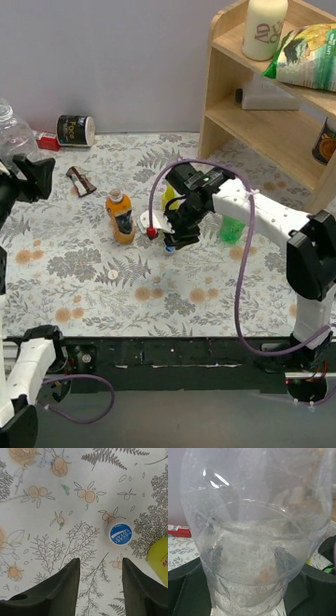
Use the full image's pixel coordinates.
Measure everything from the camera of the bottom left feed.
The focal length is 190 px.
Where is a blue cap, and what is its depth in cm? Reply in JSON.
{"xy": [120, 533], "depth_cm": 21.2}
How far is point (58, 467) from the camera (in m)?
0.20
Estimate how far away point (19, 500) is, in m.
0.21
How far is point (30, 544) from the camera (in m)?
0.22
